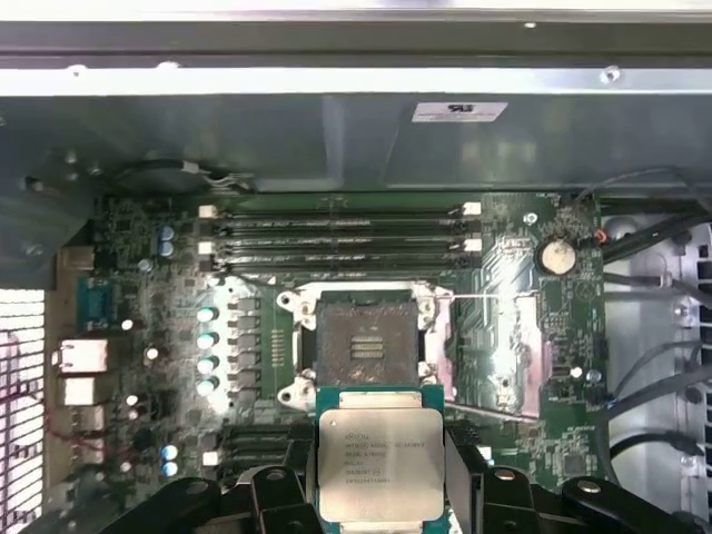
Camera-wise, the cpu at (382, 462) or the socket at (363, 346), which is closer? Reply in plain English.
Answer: Closer: the cpu
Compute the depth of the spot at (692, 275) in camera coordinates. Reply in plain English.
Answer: The spot at (692, 275) sits about 27.5 centimetres away.
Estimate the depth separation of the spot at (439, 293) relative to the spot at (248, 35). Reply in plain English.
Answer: The spot at (439, 293) sits 14.8 centimetres further back.
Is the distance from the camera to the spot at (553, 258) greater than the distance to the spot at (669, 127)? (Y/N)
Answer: Y
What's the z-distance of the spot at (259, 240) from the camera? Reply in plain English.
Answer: The camera is 26.1 centimetres from the spot at (259, 240).
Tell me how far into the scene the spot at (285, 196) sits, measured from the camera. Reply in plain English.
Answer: 26.4 centimetres from the camera.
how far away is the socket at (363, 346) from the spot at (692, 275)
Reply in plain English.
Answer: approx 21.4 centimetres
